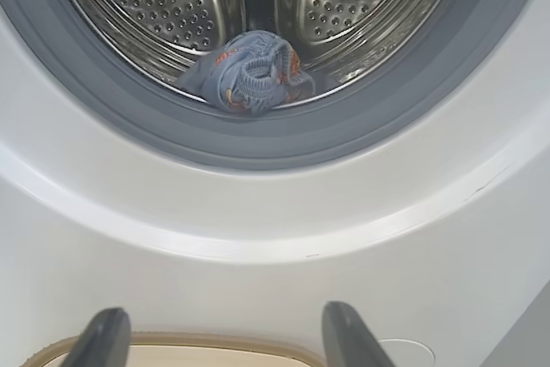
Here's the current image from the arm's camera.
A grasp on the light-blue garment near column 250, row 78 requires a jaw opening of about 0.062 m.
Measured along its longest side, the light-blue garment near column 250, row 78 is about 0.088 m.
